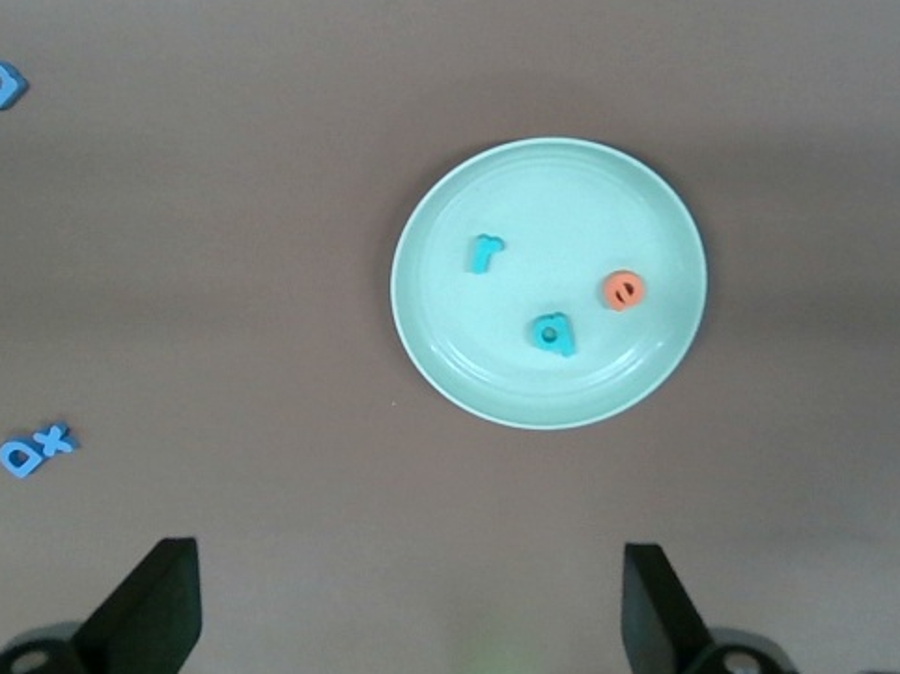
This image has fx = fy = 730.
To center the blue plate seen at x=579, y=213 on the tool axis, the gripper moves 8.6 cm to the right and 7.7 cm up.
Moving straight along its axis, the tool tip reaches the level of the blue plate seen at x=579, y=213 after 30.4 cm.
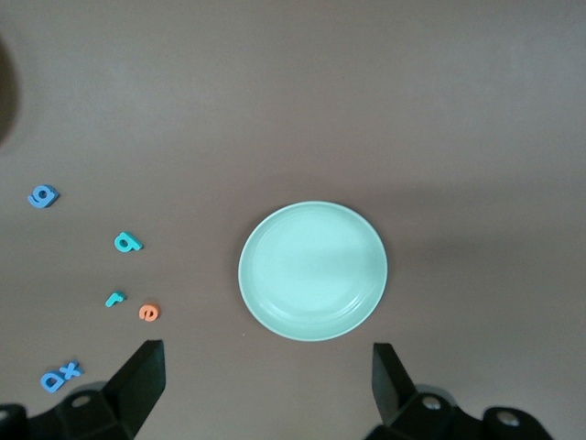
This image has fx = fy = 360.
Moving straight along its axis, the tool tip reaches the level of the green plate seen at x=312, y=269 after 32.5 cm.
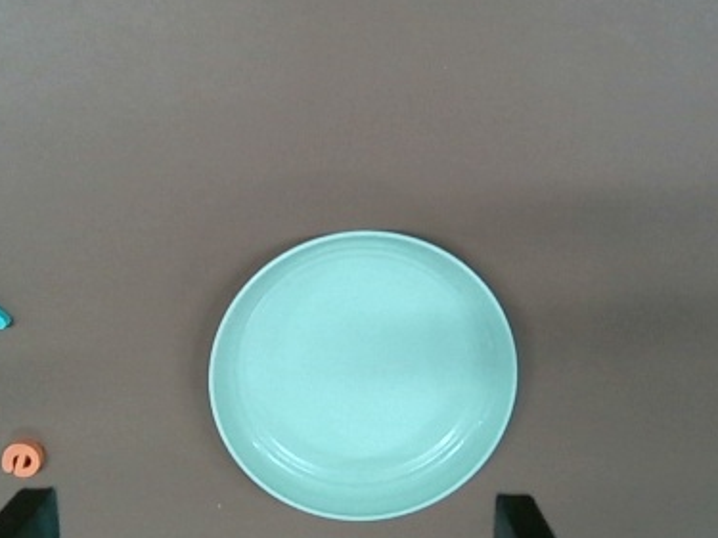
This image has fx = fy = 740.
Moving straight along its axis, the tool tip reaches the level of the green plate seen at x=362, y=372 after 32.7 cm.
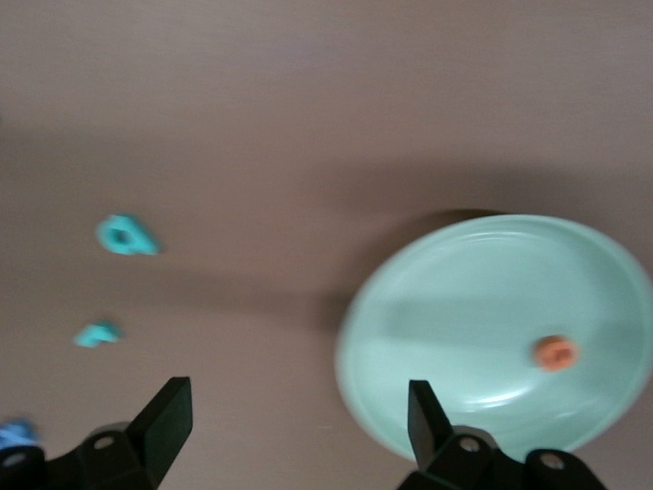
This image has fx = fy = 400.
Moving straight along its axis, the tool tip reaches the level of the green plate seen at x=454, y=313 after 10.6 cm.
